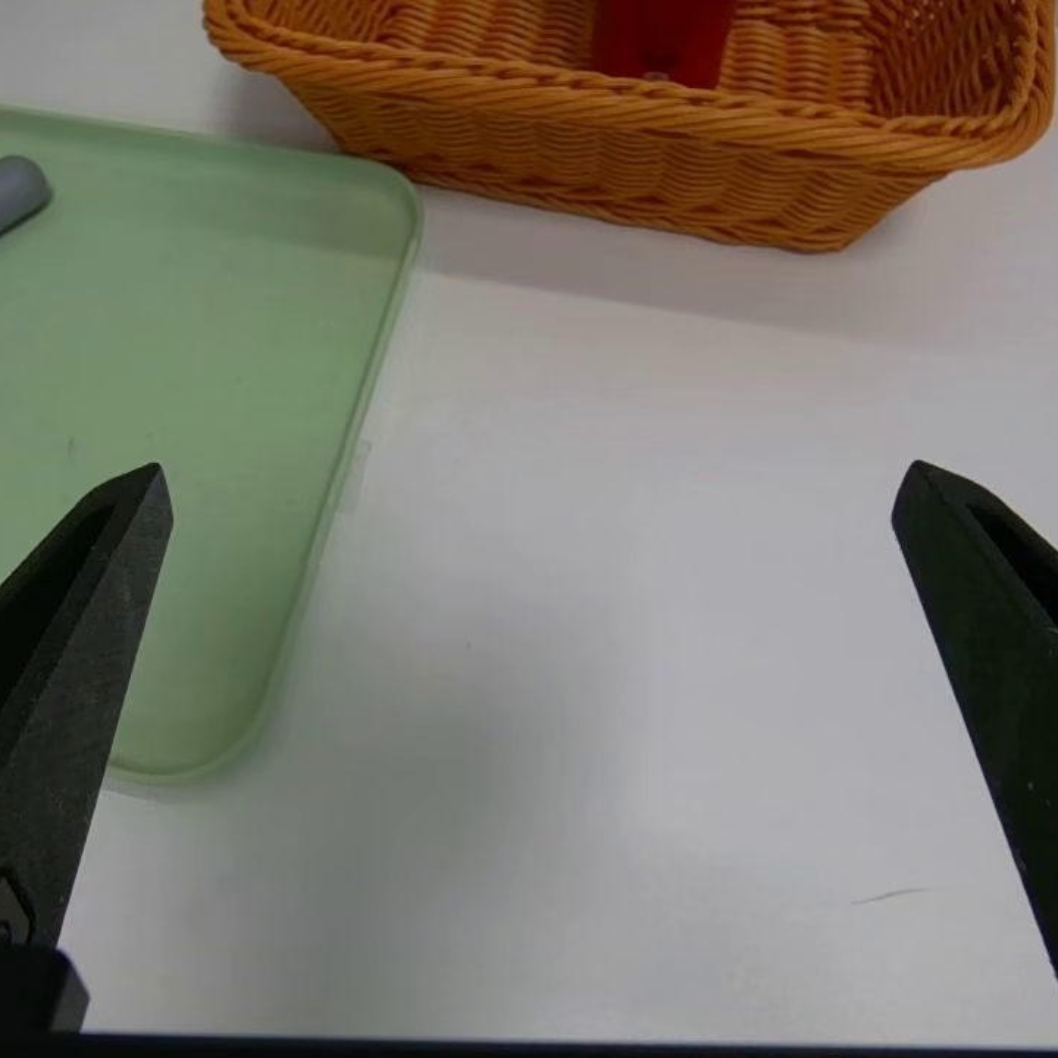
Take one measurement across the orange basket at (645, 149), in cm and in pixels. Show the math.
Physical size ≈ 26.0 cm
Opposite edges: (324, 126), (1049, 126)
Size in the image = 1049 − 324 = 725 px
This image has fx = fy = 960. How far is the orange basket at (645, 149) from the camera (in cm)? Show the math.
Distance = focal length × physical size / size in the image = 960 × 26.0 / 725 = 34.4 cm
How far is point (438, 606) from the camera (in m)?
0.329
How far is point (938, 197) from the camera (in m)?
0.407
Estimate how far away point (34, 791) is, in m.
0.079
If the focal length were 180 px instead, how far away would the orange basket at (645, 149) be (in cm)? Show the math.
Distance = focal length × physical size / size in the image = 180 × 26.0 / 725 = 6.5 cm
